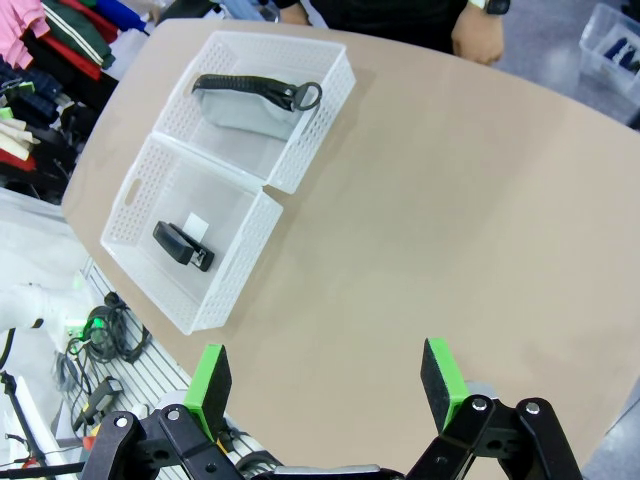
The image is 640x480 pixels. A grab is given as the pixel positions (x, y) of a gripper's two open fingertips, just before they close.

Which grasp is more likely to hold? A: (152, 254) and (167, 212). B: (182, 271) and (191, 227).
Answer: B

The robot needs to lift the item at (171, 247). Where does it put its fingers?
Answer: [[173, 267], [189, 220]]

